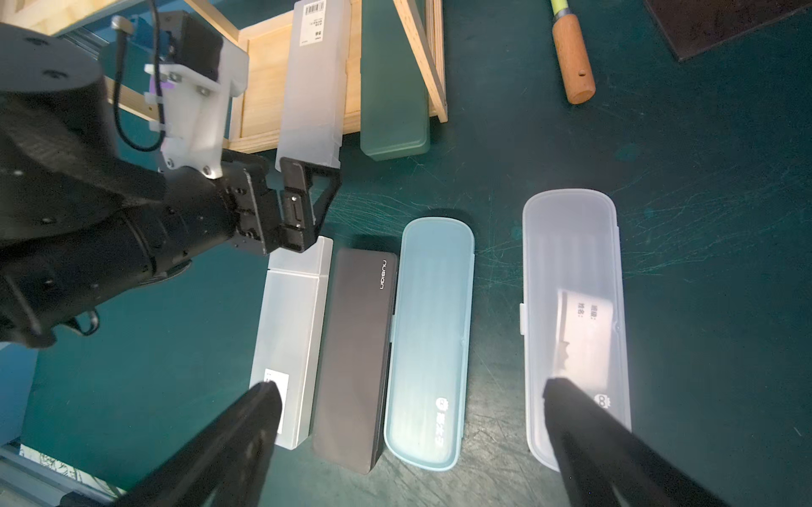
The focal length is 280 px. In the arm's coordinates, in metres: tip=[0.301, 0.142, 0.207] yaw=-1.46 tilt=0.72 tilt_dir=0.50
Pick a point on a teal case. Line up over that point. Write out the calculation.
Teal case: at (435, 275)
Spot straight below the gripper: (468, 339)
Gap right in the picture: about -0.030 m
Gap up in the picture: about 0.056 m
Picture right, in the arm's axes = (cos(yaw), sin(yaw)) = (cos(-1.46), sin(-1.46)) = (0.111, -0.994)
Picture up, in the arm's axes = (-sin(yaw), cos(yaw)) = (0.994, 0.111)
Move = gap right * picture right + gap up * picture up = -0.030 * (0.111, -0.994) + 0.056 * (0.994, 0.111) = (0.052, 0.036) m
Target = tip + move = (0.301, 0.142) + (0.052, 0.036) = (0.353, 0.178) m
Distance to move = sqrt(0.052^2 + 0.036^2) = 0.063 m
Lined up already (within 0.02 m)? 0.063 >= 0.02, so no
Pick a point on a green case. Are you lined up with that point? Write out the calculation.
Green case: at (393, 88)
Spot straight below the gripper: (468, 339)
Gap right in the picture: about -0.063 m
Gap up in the picture: about 0.231 m
Picture right, in the arm's axes = (cos(yaw), sin(yaw)) = (cos(-1.46), sin(-1.46)) = (0.111, -0.994)
Picture up, in the arm's axes = (-sin(yaw), cos(yaw)) = (0.994, 0.111)
Move = gap right * picture right + gap up * picture up = -0.063 * (0.111, -0.994) + 0.231 * (0.994, 0.111) = (0.223, 0.088) m
Target = tip + move = (0.301, 0.142) + (0.223, 0.088) = (0.524, 0.230) m
Distance to move = sqrt(0.223^2 + 0.088^2) = 0.240 m
Lined up (within 0.02 m)? 0.240 >= 0.02, so no
